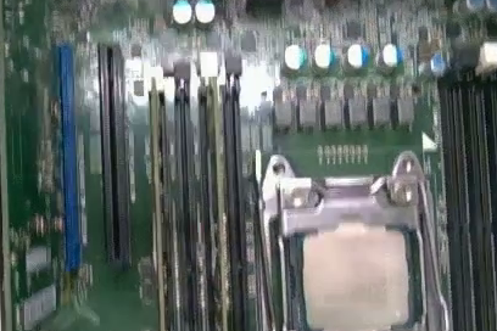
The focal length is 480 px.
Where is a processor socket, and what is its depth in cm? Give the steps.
Position in the image: (355, 279)
Edges: (267, 276), (438, 271)
Size in pixels = sqrt((438 - 267)**2 + (276 - 271)**2) = 171 px
Real size ~ 7.2 cm
Depth = focal length * real size / size in pixels = 480 * 7.2 / 171 = 20.2 cm
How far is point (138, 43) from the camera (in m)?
0.202
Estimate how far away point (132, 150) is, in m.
0.199
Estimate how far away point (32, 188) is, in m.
0.149
